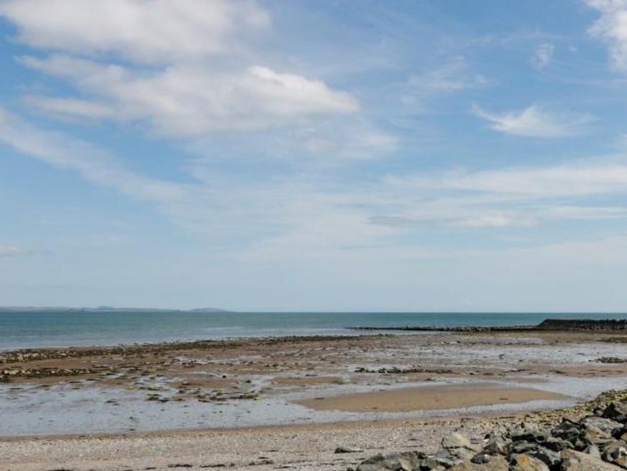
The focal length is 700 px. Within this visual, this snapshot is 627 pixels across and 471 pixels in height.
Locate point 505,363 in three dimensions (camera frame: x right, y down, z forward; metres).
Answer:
(13.90, 9.33, 48.62)

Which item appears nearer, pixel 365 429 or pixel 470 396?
pixel 365 429

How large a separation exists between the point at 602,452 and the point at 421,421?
1182 cm

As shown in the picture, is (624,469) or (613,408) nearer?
(624,469)

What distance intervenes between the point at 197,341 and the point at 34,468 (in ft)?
203

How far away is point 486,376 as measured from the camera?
135 ft

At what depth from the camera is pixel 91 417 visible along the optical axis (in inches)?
1181

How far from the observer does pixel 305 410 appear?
29952mm

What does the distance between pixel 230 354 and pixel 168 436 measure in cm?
3830

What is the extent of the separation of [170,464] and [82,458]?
308 cm

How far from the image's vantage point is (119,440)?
24.6 meters

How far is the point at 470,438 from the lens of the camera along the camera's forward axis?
19684mm

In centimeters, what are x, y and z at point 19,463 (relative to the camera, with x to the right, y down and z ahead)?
(-794, 646, 2145)

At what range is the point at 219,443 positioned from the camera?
75.6 feet

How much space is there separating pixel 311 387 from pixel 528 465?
25.6 meters

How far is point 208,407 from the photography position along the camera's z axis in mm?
31620

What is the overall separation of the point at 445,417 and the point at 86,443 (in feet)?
40.3

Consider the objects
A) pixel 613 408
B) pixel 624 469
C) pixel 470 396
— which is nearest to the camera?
pixel 624 469

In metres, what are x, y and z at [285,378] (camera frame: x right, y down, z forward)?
(-1.37, 8.65, 42.85)

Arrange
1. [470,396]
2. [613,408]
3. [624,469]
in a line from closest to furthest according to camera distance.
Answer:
[624,469]
[613,408]
[470,396]

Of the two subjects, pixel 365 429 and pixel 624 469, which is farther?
pixel 365 429

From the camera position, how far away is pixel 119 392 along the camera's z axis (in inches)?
1500

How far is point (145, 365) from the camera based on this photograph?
52.6 meters
